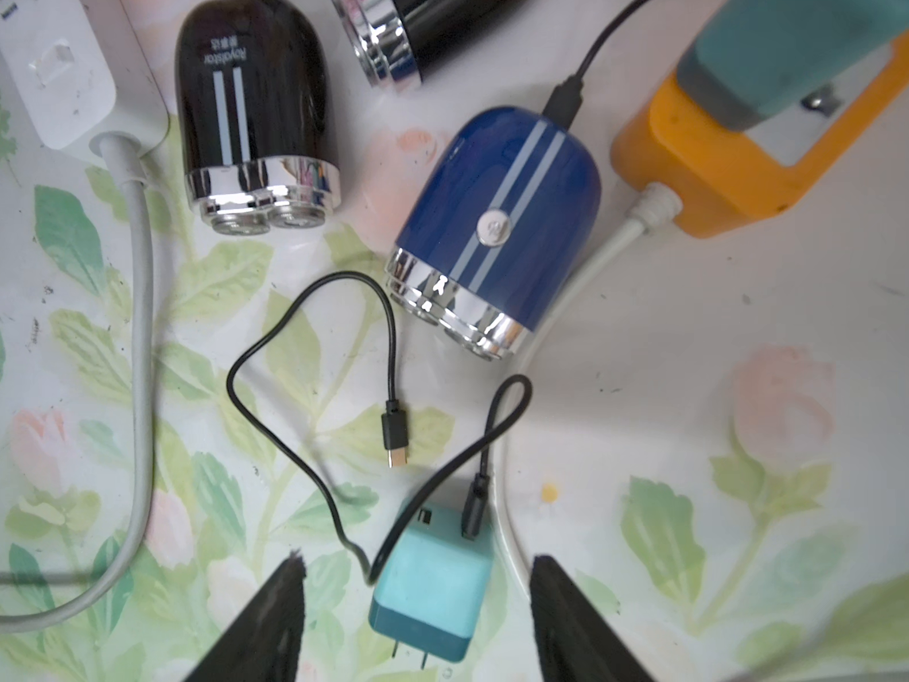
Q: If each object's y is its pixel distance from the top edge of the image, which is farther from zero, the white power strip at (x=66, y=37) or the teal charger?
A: The teal charger.
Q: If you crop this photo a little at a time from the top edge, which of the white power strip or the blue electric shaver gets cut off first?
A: The white power strip.
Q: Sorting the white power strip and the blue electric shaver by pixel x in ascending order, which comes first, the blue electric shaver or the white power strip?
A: The white power strip.
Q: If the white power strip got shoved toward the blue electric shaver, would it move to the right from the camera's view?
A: Yes.
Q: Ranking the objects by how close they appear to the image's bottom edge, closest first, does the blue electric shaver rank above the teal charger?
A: No.
